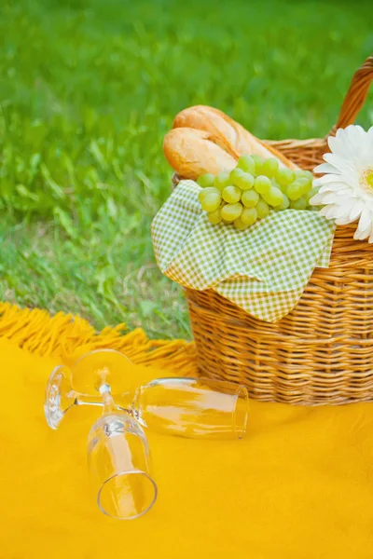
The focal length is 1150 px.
Q1. Distance from camera: which is greater, the baguette at pixel (227, 132) or the glass stem at pixel (105, 401)?
A1. the baguette

Q2. Along whichever side is longest, how long is the glass base at pixel (58, 396)? A rough figure will do.
A2. 67 mm

Q3. please estimate depth for the glass base at pixel (58, 396)
A rough figure will do.
A3. 1211 mm

